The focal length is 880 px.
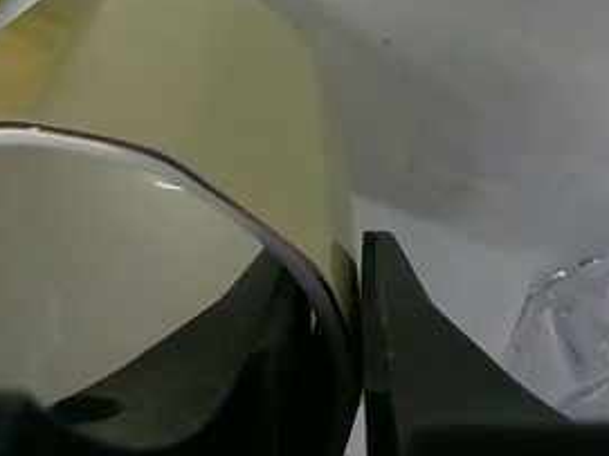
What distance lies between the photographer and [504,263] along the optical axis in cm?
24.9

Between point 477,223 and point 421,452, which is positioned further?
point 477,223

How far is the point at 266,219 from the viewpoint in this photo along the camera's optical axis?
116 mm

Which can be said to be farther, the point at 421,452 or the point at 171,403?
the point at 171,403

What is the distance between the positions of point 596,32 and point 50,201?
0.445ft

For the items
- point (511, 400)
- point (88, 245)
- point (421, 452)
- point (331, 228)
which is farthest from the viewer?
point (88, 245)

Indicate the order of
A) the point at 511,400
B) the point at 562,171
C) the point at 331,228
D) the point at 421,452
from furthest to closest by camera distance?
the point at 562,171 > the point at 331,228 > the point at 511,400 > the point at 421,452

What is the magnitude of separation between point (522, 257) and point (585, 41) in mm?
65

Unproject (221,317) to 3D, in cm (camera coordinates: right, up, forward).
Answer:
(-0.9, -1.0, 10.4)

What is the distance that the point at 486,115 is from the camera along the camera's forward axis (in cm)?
22.5

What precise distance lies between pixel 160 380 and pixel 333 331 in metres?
0.040

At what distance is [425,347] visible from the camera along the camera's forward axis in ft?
0.306

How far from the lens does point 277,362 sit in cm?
9.5

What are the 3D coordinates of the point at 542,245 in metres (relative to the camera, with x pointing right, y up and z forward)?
(0.067, -0.005, 0.246)

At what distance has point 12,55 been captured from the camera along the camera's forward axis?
0.140 meters

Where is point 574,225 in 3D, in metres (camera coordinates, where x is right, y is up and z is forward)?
(0.076, 0.001, 0.242)

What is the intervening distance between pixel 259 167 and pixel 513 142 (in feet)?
0.398

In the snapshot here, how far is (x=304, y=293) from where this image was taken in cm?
11.9

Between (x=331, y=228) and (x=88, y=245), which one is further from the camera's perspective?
(x=88, y=245)

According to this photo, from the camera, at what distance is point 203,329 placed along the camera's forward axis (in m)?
0.101

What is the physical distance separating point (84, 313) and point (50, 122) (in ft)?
0.233

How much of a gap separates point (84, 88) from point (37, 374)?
69mm

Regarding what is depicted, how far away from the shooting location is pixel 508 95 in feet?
0.730
